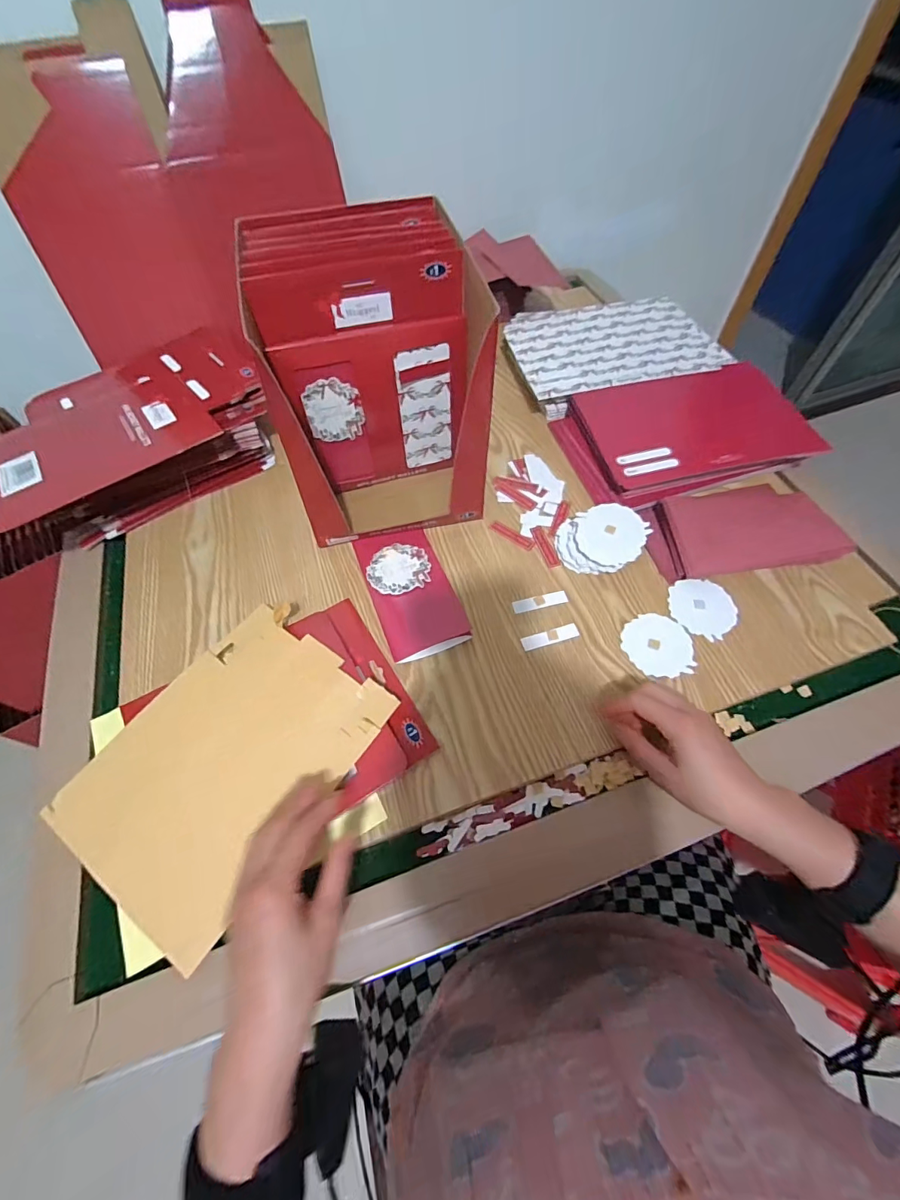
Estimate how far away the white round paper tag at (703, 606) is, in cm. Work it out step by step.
Edge pixels: (668, 609), (738, 610)
True span ≈ 7.3 cm
Span in the image = √((738 - 668)² + (610 - 609)²) = 70 px
Focal length ≈ 450 px
Depth = focal length · true span / span in the image = 450 · 7.3 / 70 = 46.9 cm
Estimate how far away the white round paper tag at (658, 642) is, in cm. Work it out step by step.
Edge pixels: (620, 646), (693, 646)
True span ≈ 7.4 cm
Span in the image = 693 - 620 = 73 px
Depth = focal length · true span / span in the image = 450 · 7.4 / 73 = 45.6 cm
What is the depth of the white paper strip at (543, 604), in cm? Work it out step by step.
Edge pixels: (512, 609), (567, 596)
True span ≈ 6.0 cm
Span in the image = √((567 - 512)² + (609 - 596)²) = 57 px
Depth = focal length · true span / span in the image = 450 · 6.0 / 57 = 47.4 cm
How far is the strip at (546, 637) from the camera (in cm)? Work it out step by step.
Edge pixels: (522, 646), (578, 629)
True span ≈ 6.0 cm
Span in the image = √((578 - 522)² + (646 - 629)²) = 59 px
Depth = focal length · true span / span in the image = 450 · 6.0 / 59 = 45.8 cm
